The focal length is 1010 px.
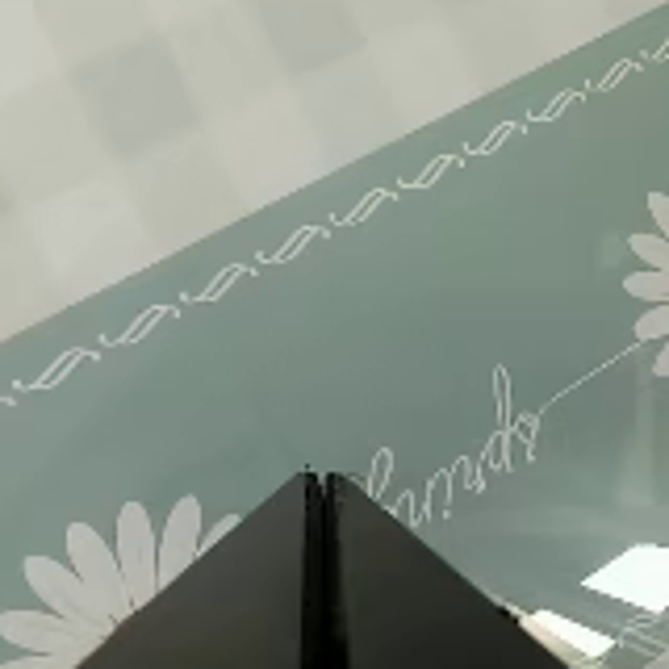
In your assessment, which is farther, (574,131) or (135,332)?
(574,131)

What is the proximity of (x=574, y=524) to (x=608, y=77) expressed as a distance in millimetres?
202

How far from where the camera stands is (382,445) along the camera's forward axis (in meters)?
0.41

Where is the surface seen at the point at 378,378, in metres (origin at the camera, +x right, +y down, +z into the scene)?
(0.018, 0.018, 0.410)

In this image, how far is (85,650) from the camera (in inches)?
14.42

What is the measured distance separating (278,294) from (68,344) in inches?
3.25

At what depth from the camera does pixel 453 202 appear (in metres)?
0.43

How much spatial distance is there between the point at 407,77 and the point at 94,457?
0.20 m

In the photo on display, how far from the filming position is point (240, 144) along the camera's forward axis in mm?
393

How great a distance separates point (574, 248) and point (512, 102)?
7.0 centimetres

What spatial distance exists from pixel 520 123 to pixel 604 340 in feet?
0.34

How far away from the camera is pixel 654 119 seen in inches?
18.25

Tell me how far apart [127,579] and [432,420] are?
0.14m

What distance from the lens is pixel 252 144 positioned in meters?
0.40

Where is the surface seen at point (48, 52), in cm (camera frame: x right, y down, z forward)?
(-10.4, -10.3, 36.8)

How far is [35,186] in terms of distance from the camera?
0.36 m

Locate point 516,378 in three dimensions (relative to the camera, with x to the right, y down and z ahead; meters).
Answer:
(0.079, 0.019, 0.434)

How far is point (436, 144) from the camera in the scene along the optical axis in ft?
1.39

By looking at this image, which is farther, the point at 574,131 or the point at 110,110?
the point at 574,131

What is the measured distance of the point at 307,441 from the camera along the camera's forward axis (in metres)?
0.40
